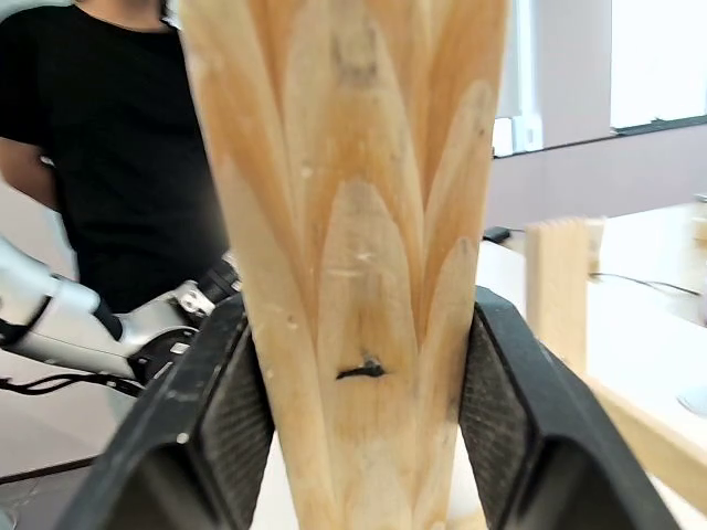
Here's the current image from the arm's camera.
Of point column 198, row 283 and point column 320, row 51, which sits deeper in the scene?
point column 198, row 283
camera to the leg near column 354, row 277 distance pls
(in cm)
around 5.9 centimeters
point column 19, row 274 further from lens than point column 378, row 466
yes
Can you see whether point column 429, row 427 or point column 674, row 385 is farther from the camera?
point column 674, row 385
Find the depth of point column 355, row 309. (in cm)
around 6.1 centimeters
